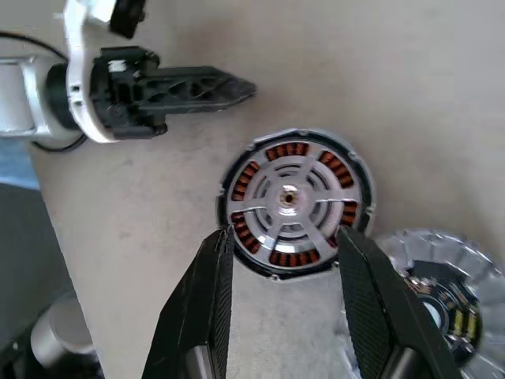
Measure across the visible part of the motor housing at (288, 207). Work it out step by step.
Actual size: about 9.0 cm
Endpoints: (240, 260), (347, 145)
Size in pixels = sqrt((347 - 240)^2 + (260 - 145)^2) = 157 px
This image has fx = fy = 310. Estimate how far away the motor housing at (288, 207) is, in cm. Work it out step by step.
Distance = focal length * actual size / size in pixels = 310 * 9.0 / 157 = 17.8 cm
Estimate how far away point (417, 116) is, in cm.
20.0
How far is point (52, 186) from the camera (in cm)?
29.1
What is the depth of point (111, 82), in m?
0.197
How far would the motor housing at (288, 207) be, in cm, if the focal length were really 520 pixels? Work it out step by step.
Distance = focal length * actual size / size in pixels = 520 * 9.0 / 157 = 29.8 cm
